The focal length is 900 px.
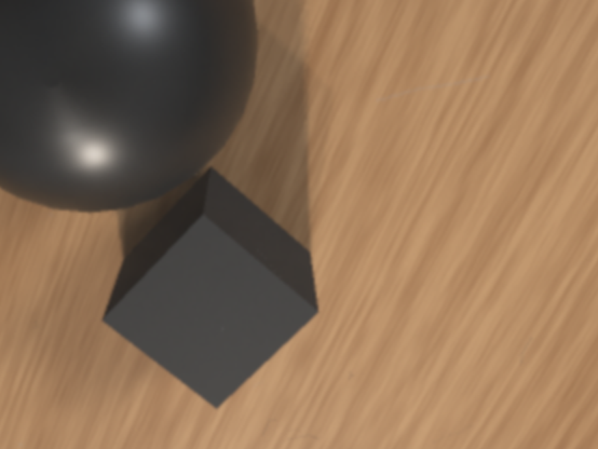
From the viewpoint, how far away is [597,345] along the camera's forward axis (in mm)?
206

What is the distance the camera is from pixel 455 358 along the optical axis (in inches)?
8.11

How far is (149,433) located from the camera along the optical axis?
0.689 feet

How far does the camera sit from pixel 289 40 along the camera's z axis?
0.179m

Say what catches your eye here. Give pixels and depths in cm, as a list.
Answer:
- ball (81, 32): 12.1 cm
- cube (213, 289): 16.6 cm

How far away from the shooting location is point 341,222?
193 millimetres

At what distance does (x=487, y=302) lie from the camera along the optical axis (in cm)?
20.1

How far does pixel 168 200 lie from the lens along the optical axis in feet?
0.622
